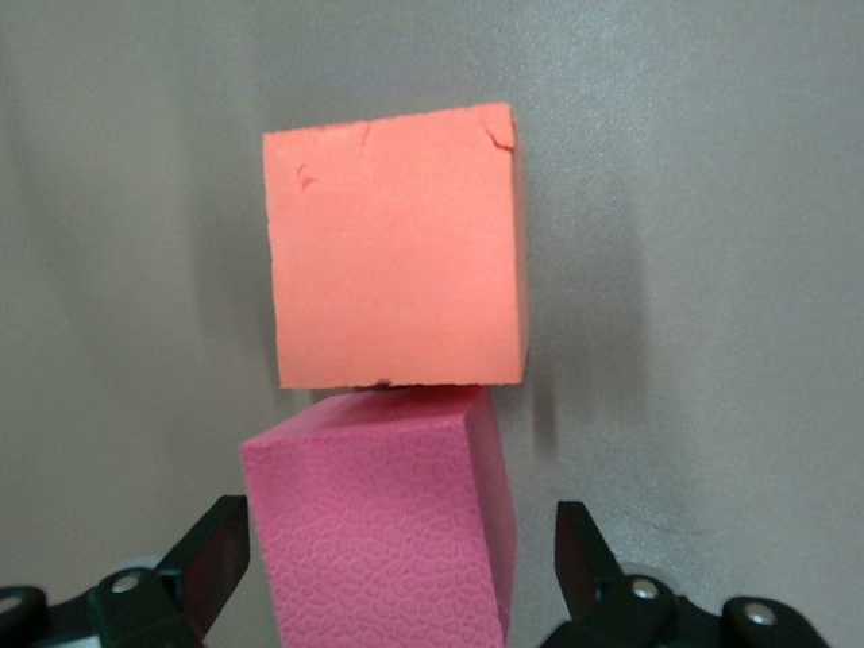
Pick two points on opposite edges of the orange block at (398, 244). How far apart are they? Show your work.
Physical size ≈ 6.0 cm
Edges: (389, 119), (409, 383)
Size in the image = √((409 - 389)² + (383 - 119)²) = 265 px
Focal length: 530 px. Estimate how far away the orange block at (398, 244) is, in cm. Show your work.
Depth = focal length × physical size / size in the image = 530 × 6.0 / 265 = 12.0 cm
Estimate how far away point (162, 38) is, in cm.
18.8
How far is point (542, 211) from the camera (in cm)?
16.9
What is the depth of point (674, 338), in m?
0.17
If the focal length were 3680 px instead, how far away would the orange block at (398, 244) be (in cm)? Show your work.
Depth = focal length × physical size / size in the image = 3680 × 6.0 / 265 = 83.3 cm
